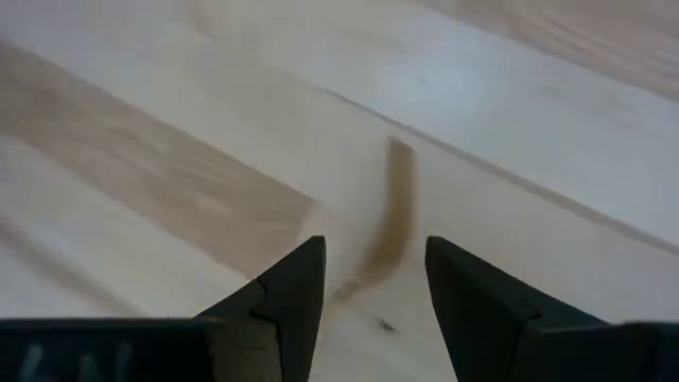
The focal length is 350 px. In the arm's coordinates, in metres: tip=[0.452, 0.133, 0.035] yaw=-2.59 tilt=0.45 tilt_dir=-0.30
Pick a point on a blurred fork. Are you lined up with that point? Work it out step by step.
Blurred fork: pixel (393, 212)
Where the gripper would land: (396, 236)
Error right in the image: about -0.001 m
Error up in the image: about 0.009 m
Image right, in the arm's axes = (cos(yaw), sin(yaw)) = (cos(-2.59), sin(-2.59)) = (-0.852, -0.524)
Image up, in the arm's axes = (-sin(yaw), cos(yaw)) = (0.524, -0.852)
Move = error right * image right + error up * image up = -0.001 * (-0.852, -0.524) + 0.009 * (0.524, -0.852) = (0.006, -0.007) m
Goal = tip + move = (0.452, 0.133) + (0.006, -0.007) = (0.458, 0.126) m
Length of the move = sqrt(0.006^2 + (-0.007)^2) = 0.009 m
Lined up (within 0.02 m)? 0.009 < 0.02, so yes
